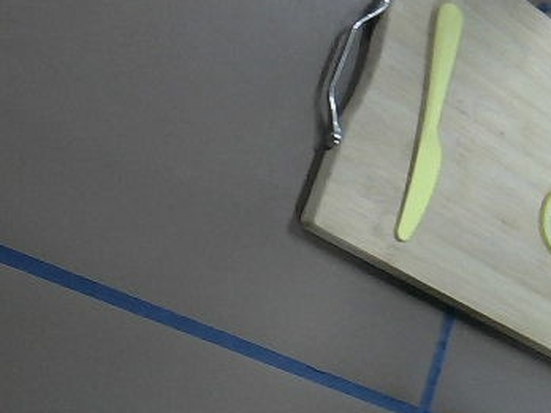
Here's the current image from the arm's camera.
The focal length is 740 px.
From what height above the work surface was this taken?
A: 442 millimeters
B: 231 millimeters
A
